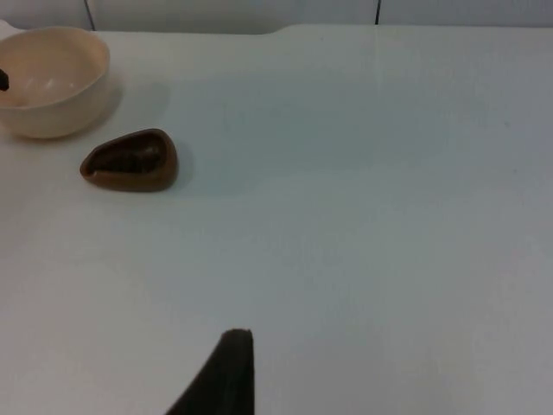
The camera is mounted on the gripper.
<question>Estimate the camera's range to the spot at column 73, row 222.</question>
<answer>Approx. 20.0 inches.</answer>
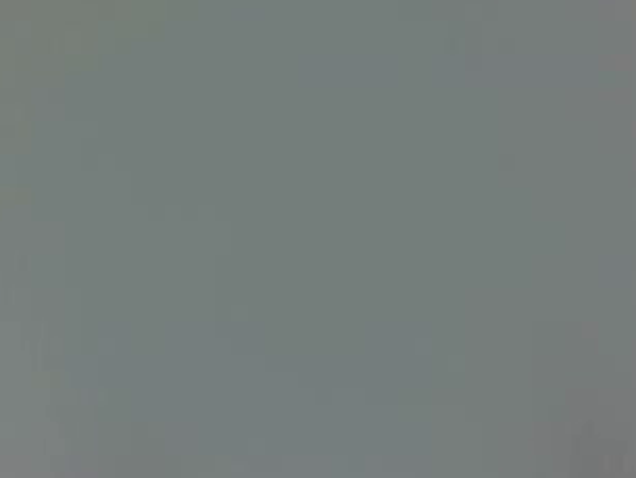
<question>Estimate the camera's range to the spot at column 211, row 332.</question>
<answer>Approx. 18.4 inches.</answer>
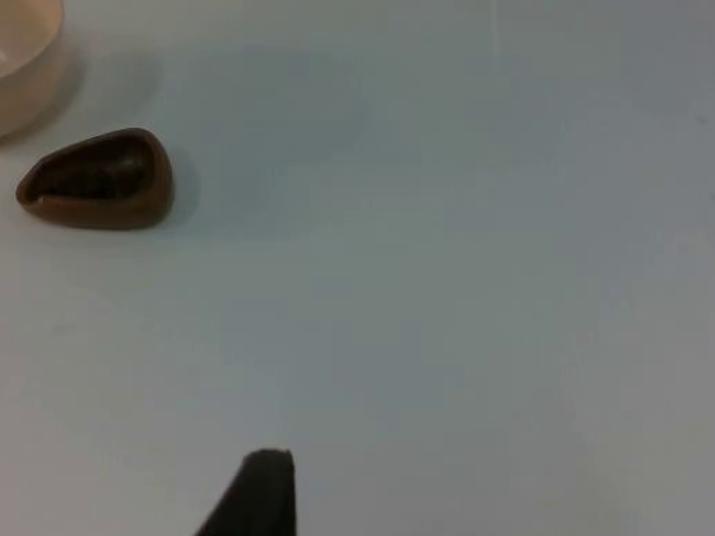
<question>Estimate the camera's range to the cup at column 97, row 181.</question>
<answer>Approx. 20.8 inches.</answer>
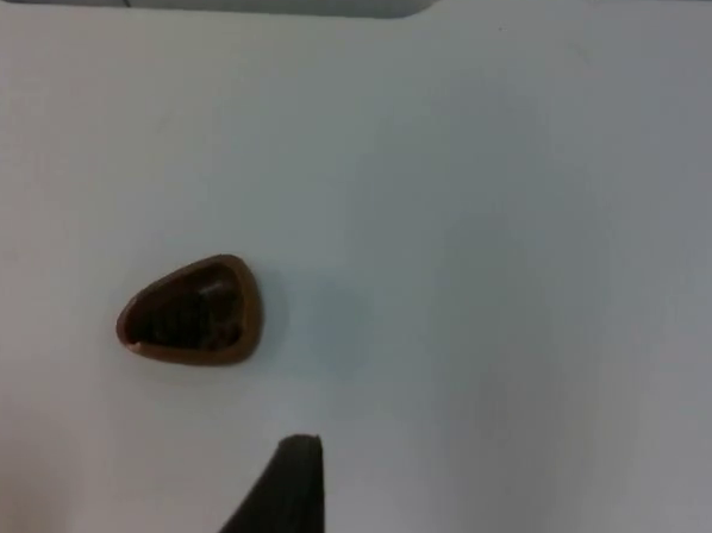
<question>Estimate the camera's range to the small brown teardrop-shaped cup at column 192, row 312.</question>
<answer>Approx. 19.1 inches.</answer>
